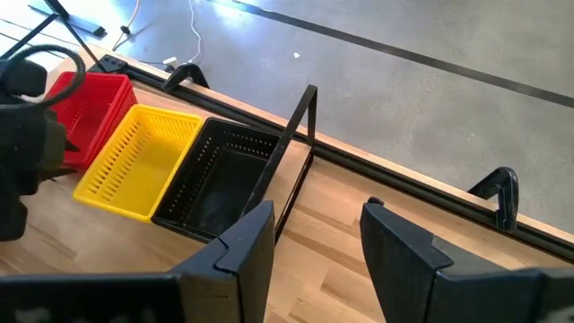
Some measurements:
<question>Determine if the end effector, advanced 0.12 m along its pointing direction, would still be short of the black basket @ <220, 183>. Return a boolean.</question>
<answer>True</answer>
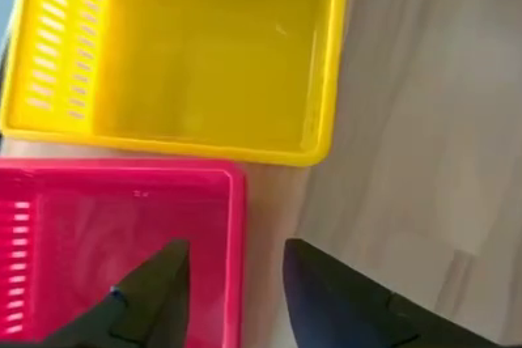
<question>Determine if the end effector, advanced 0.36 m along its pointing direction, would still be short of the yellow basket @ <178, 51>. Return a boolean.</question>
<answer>False</answer>
